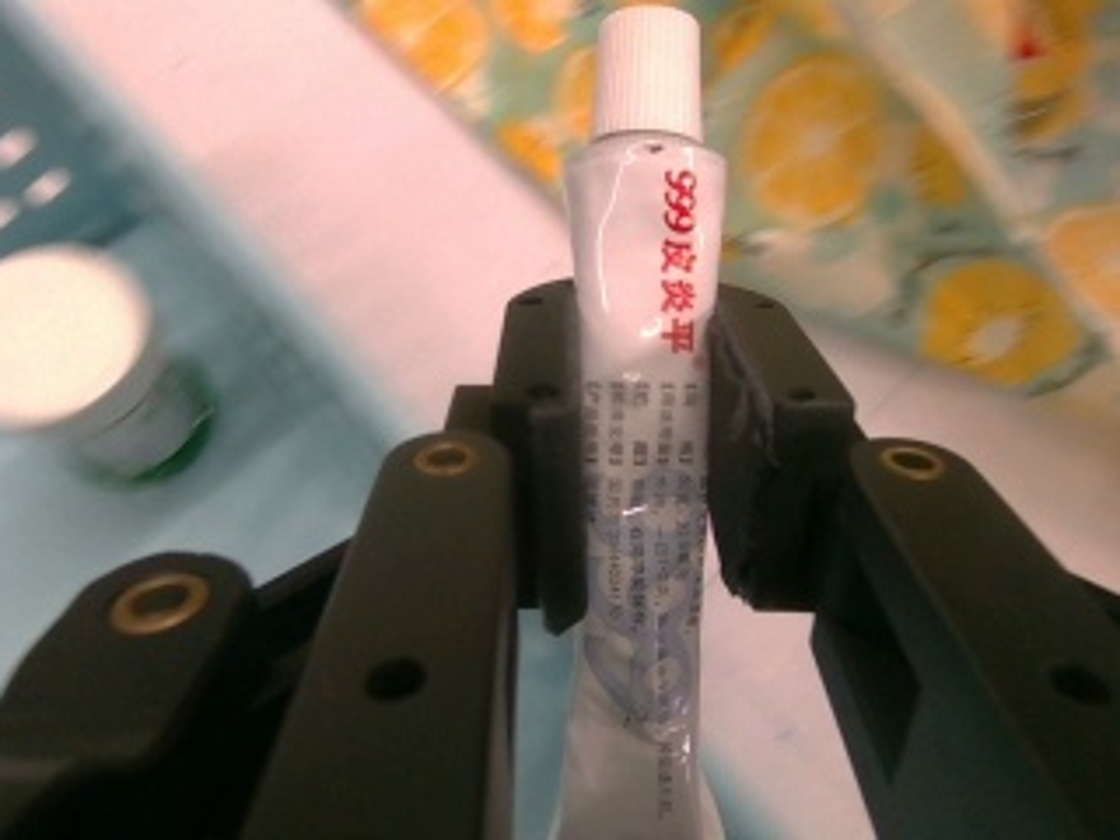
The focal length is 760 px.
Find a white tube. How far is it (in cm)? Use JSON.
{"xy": [645, 180], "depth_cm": 8.8}
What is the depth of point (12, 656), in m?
0.187
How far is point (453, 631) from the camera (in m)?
0.058
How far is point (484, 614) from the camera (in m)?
0.060
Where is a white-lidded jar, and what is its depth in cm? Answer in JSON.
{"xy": [50, 369], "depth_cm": 15.7}
